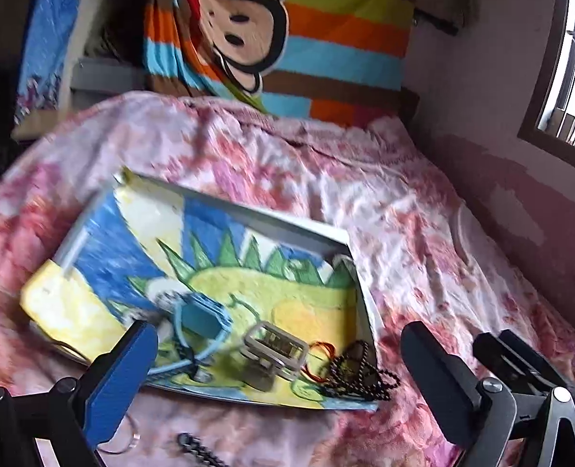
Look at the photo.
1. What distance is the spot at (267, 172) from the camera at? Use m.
0.765 metres
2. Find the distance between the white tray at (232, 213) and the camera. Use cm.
39.8 centimetres
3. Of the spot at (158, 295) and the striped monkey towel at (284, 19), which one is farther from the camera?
the striped monkey towel at (284, 19)
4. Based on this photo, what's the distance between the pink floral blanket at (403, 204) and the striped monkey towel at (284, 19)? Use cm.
113.6 centimetres
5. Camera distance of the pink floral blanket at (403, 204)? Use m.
0.918 metres
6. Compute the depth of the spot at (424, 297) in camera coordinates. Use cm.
50.2 centimetres
